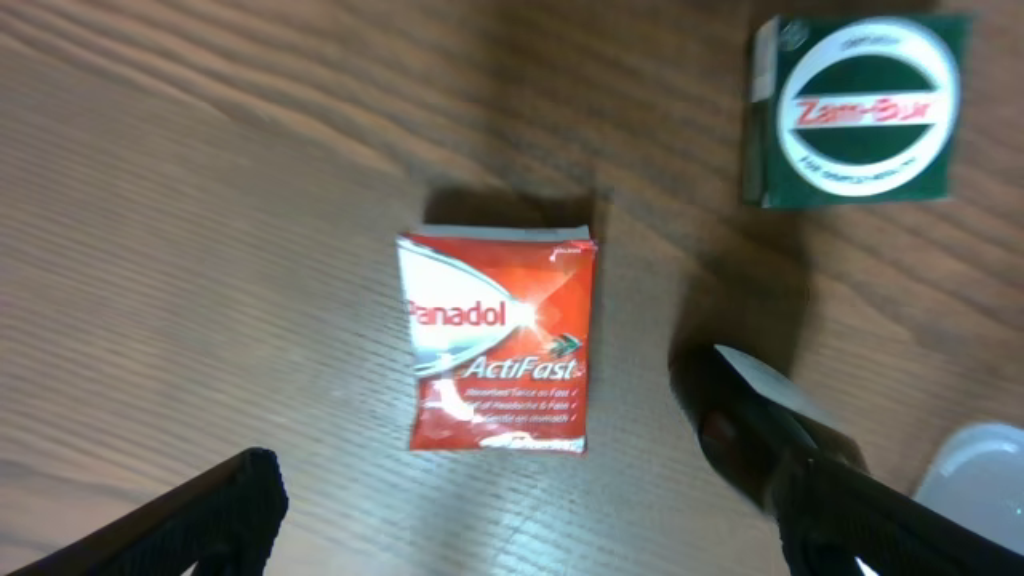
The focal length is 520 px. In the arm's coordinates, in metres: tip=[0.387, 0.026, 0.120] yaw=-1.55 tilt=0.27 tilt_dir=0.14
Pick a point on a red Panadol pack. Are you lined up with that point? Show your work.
Red Panadol pack: pixel (496, 280)
Spot straight below the gripper: (521, 334)
Offset right in the picture ~ -0.010 m
Offset up in the picture ~ 0.019 m
Picture right, in the arm's axes = (cos(yaw), sin(yaw)) = (cos(-1.55), sin(-1.55)) = (0.021, -1.000)
Picture up, in the arm's axes = (-sin(yaw), cos(yaw)) = (1.000, 0.021)
Move = offset right * picture right + offset up * picture up = -0.010 * (0.021, -1.000) + 0.019 * (1.000, 0.021) = (0.019, 0.010) m
New position = tip + move = (0.387, 0.026) + (0.019, 0.010) = (0.406, 0.036) m
Length of the move = sqrt(0.019**2 + 0.010**2) = 0.021 m
Lined up (within 0.02 m)? 0.021 >= 0.02, so no
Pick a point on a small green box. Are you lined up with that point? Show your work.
Small green box: pixel (855, 82)
Spot straight below the gripper: (521, 334)
Offset right in the picture ~ 0.111 m
Offset up in the picture ~ 0.088 m
Picture right, in the arm's axes = (cos(yaw), sin(yaw)) = (cos(-1.55), sin(-1.55)) = (0.021, -1.000)
Picture up, in the arm's axes = (-sin(yaw), cos(yaw)) = (1.000, 0.021)
Move = offset right * picture right + offset up * picture up = 0.111 * (0.021, -1.000) + 0.088 * (1.000, 0.021) = (0.090, -0.109) m
New position = tip + move = (0.387, 0.026) + (0.090, -0.109) = (0.477, -0.083) m
Length of the move = sqrt(0.090**2 + (-0.109)**2) = 0.141 m
Lined up (within 0.02 m)? 0.141 >= 0.02, so no
